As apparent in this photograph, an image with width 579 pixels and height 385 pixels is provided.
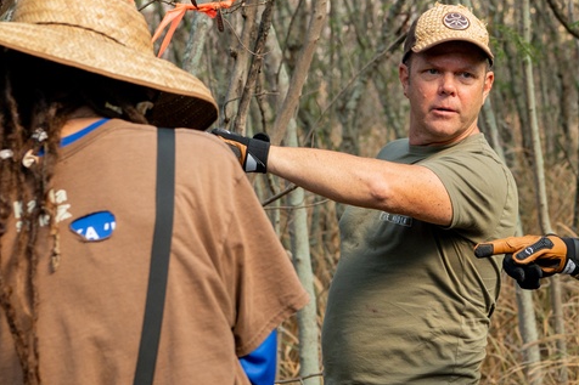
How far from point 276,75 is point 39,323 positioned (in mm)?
3087

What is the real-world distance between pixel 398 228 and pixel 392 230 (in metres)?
0.02

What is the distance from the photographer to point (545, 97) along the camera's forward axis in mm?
9789

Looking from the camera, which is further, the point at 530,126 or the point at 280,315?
the point at 530,126

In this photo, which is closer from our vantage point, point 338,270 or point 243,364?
point 243,364

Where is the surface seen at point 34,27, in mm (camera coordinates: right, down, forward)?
(-470, -307, 2092)

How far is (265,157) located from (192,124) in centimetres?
23

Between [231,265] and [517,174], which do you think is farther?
[517,174]

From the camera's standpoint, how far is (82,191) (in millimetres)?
1955

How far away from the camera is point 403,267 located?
3066 millimetres

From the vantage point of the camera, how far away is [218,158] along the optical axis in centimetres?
205

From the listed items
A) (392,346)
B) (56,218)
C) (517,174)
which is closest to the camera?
(56,218)

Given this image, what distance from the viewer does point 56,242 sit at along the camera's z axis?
1943 mm

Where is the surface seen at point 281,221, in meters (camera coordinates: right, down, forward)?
(-0.04, 0.17, 6.57)

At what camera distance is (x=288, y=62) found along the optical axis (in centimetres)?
658

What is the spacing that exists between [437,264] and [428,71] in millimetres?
571

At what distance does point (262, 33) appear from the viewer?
3.34m

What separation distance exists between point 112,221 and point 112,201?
4cm

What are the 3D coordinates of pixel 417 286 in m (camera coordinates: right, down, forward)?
(0.35, 0.26, 3.05)

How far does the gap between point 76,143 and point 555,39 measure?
22.3ft

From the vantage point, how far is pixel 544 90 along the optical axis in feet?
32.2

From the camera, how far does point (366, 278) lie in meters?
3.12

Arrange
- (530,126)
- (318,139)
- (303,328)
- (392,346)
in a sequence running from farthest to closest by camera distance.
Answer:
1. (318,139)
2. (530,126)
3. (303,328)
4. (392,346)
